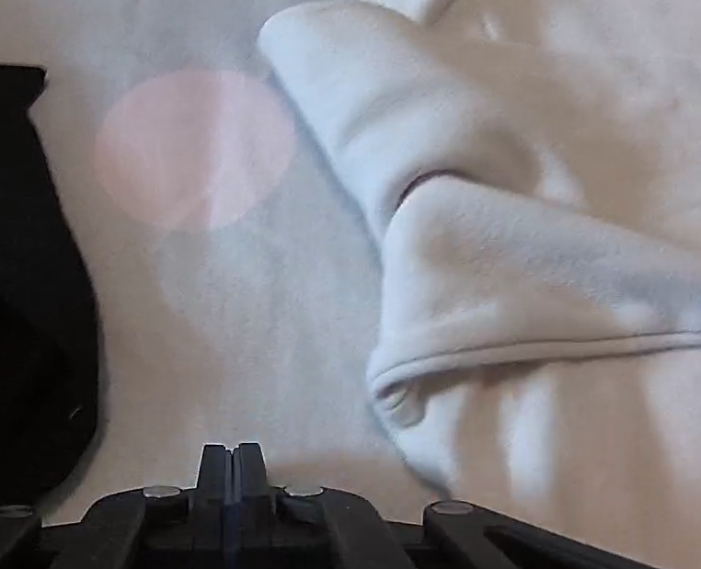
**Depth estimate for the black garment located at column 12, row 255, please. (in cm) Return JSON.**
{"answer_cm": 19.0}

**Find which of the spot at pixel column 639, row 170 and the spot at pixel column 301, row 532 lies farther from the camera. Return JSON.**
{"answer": "spot at pixel column 639, row 170"}

**the spot at pixel column 671, row 269 further from lens than the spot at pixel column 422, row 32
Return JSON.**
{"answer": false}

**Seen from the camera, which is farther off, the spot at pixel column 485, row 294 or the white sweater located at column 647, row 163? Return JSON.**
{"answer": "white sweater located at column 647, row 163"}

**Could you estimate how far the spot at pixel column 359, row 546 is from the camera in cm? Return JSON.**
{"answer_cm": 8.8}

